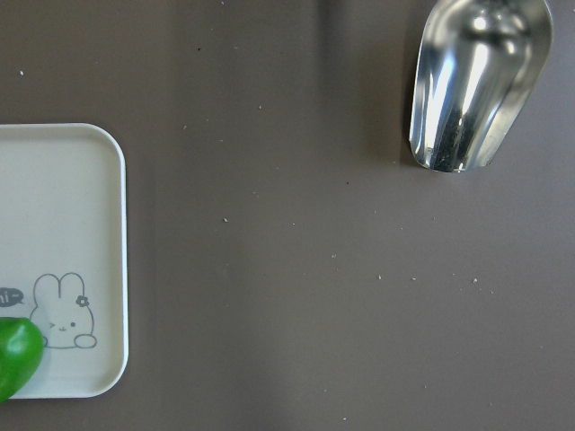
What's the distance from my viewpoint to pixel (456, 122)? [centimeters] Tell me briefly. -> 33.2 cm from the camera.
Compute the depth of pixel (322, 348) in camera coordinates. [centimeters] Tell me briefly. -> About 35.0 cm from the camera.
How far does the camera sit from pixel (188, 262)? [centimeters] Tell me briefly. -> Somewhere near 34.8 cm.
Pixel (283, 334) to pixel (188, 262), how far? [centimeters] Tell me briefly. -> Just about 10.0 cm.
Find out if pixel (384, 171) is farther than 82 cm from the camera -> no
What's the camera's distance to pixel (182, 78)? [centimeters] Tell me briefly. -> 34.9 cm from the camera.
